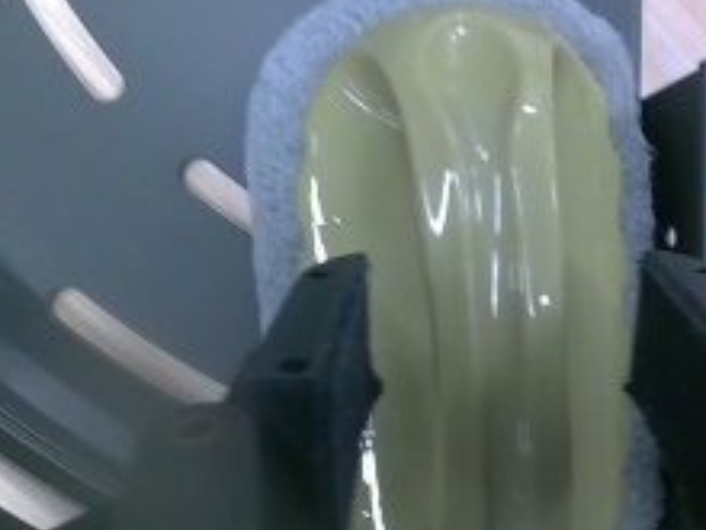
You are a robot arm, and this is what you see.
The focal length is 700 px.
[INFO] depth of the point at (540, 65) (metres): 0.103
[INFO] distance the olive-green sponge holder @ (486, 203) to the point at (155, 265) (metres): 0.087
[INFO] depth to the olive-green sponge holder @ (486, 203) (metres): 0.102
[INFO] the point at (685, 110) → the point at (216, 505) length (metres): 0.103
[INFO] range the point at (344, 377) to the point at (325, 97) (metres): 0.052
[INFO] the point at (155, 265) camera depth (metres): 0.161
